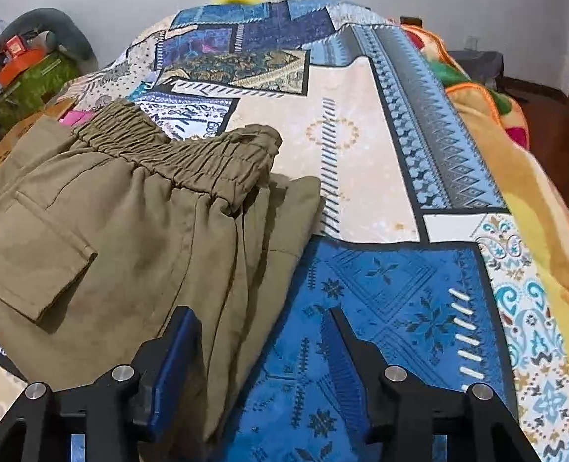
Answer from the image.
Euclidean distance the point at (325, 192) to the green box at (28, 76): 1.656 m
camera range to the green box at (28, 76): 0.967 m
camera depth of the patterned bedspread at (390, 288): 0.173 m
